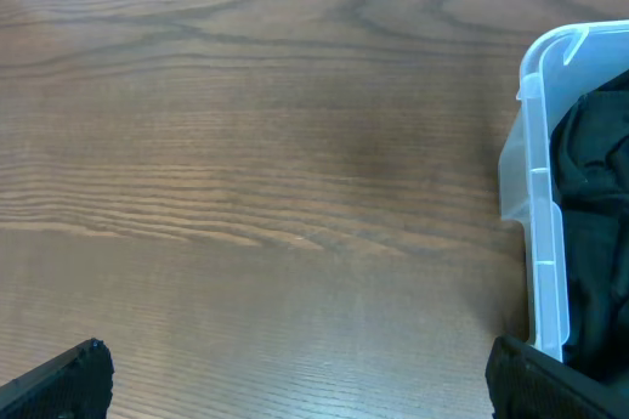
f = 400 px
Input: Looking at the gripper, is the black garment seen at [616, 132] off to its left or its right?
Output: Right
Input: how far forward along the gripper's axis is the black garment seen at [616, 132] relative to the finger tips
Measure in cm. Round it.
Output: 18 cm
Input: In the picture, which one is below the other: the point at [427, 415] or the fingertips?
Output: The point at [427, 415]
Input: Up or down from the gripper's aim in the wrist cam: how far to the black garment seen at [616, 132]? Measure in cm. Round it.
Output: 1 cm up
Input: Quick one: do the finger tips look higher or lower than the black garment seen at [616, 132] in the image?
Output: Lower
